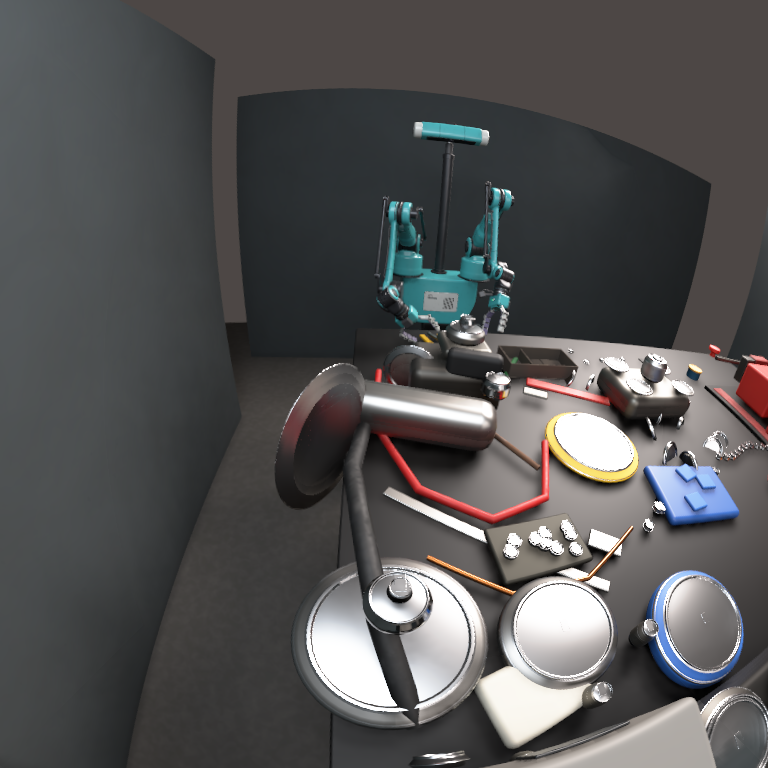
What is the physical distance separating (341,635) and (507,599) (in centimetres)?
31.4

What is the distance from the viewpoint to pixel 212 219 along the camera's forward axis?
166.1 centimetres

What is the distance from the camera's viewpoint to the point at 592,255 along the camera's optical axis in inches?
106.77

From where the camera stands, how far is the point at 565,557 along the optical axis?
60.5cm

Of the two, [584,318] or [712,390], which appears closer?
[712,390]

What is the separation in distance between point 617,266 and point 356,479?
3337 millimetres

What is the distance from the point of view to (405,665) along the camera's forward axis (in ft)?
1.265

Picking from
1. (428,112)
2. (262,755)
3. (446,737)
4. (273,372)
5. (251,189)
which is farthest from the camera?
(273,372)

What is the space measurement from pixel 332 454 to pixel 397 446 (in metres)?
0.186

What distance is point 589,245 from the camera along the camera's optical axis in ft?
8.742

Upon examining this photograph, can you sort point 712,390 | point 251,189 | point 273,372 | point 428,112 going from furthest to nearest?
1. point 273,372
2. point 251,189
3. point 428,112
4. point 712,390

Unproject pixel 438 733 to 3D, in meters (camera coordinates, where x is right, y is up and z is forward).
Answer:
(0.081, -0.523, 0.346)

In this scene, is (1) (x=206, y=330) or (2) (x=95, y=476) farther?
(1) (x=206, y=330)

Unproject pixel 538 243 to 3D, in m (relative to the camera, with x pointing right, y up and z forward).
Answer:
(1.312, 1.193, 2.674)

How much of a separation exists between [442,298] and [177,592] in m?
1.920

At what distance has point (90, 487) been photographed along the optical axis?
0.825 meters

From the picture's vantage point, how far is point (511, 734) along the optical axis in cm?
31.5

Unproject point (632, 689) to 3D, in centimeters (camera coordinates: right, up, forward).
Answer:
(43.8, -53.9, 35.0)

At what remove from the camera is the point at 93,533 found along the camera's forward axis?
80.2 cm

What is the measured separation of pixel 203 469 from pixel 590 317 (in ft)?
11.295

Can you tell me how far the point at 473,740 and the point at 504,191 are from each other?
1.739 m

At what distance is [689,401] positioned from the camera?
1100 millimetres

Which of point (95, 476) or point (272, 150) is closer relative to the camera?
point (95, 476)
